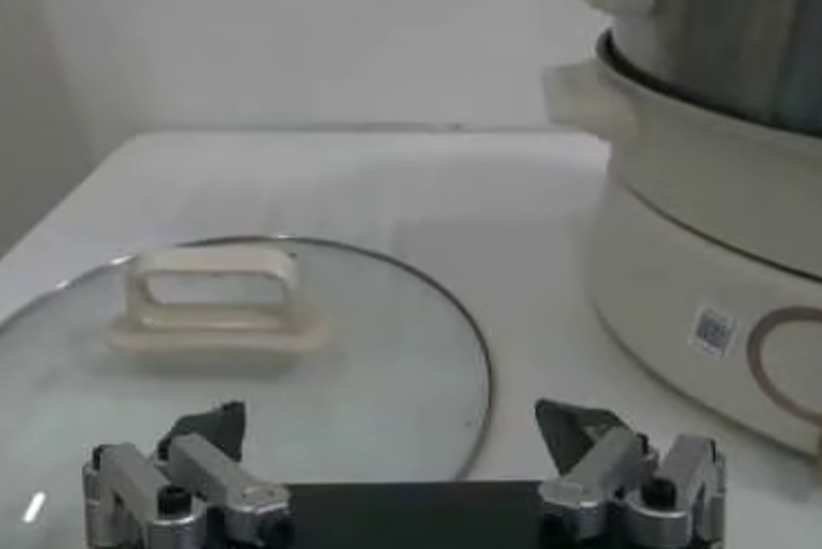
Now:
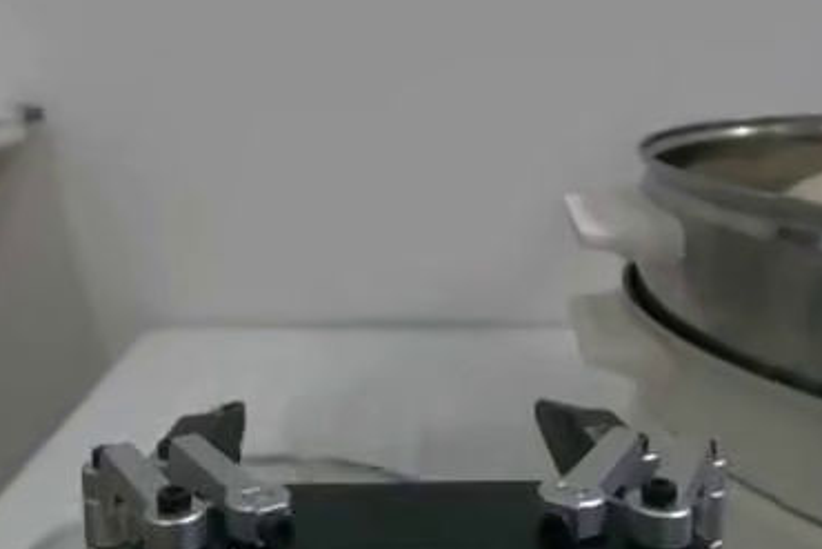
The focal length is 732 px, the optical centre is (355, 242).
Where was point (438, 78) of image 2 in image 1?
out of view
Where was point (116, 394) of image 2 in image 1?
[102, 189]
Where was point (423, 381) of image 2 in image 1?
[406, 180]
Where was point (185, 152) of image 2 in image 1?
out of view
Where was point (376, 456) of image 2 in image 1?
[355, 242]
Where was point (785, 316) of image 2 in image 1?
[757, 50]
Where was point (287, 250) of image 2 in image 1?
[273, 52]
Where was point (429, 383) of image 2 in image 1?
[413, 181]
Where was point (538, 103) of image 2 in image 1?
out of view
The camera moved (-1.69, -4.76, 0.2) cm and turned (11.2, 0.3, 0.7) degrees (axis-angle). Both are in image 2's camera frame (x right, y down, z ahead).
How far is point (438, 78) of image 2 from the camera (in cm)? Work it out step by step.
In image 1: out of view, so can't triangulate
Depth by eye ≈ 65.4 cm
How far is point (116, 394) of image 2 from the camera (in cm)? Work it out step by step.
In image 1: (102, 189)
Lens distortion: small
With the camera's turn undone = (102, 189) rotated by (-11.2, -0.3, -0.7) degrees = (97, 336)
Disparity in y = 336 − 394 = -58 px
Pixels from centre = 336 − 242 = 94 px
Depth = (focal length × move down − pixels from centre × move ahead) / disparity = (732 × (-4.76) − 94 × 0.2) / (-58) = (-3484.32 − 18.8) / (-58) = -3503.12 / (-58) = 60.4 cm
